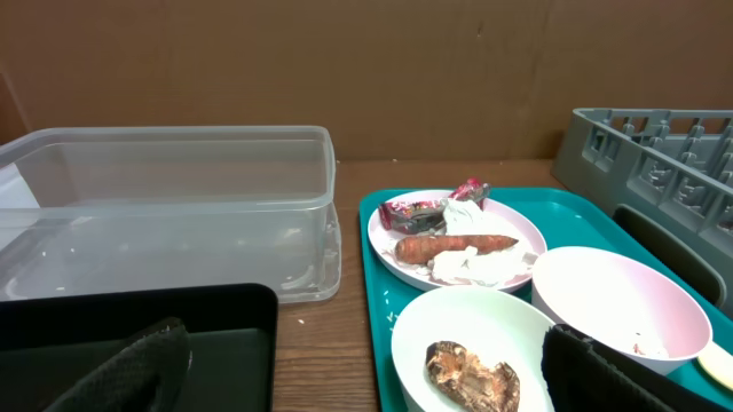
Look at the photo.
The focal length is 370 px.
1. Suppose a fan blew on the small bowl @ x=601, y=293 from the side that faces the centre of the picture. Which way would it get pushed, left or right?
right
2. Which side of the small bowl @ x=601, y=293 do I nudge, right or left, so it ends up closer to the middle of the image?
right
